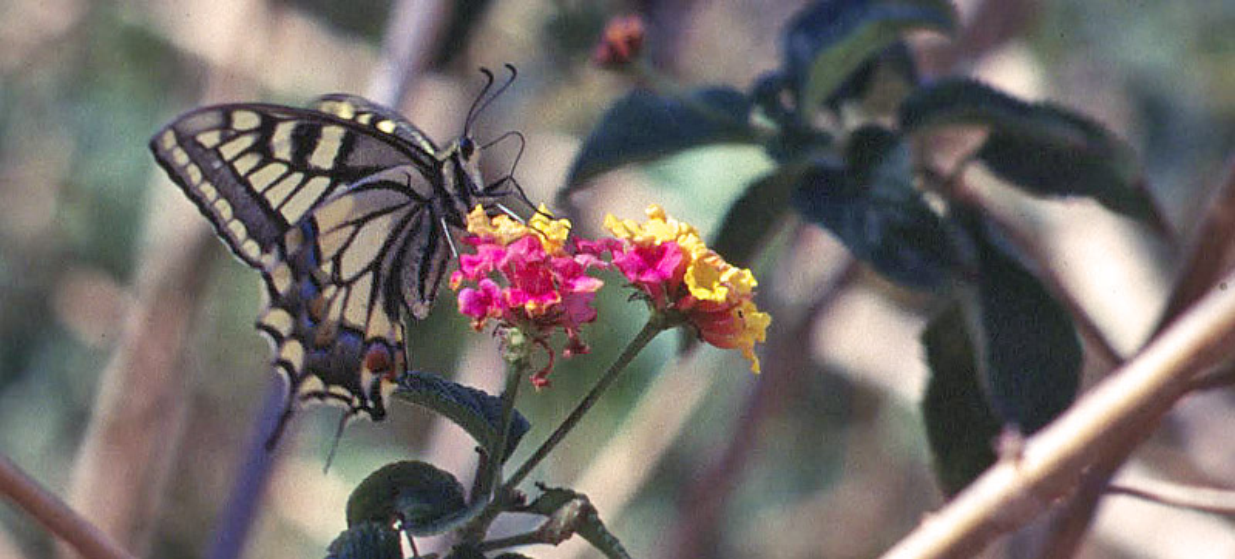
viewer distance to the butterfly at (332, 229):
33 centimeters
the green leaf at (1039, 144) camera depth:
34 centimeters
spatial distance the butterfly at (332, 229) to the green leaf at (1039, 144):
10 centimeters
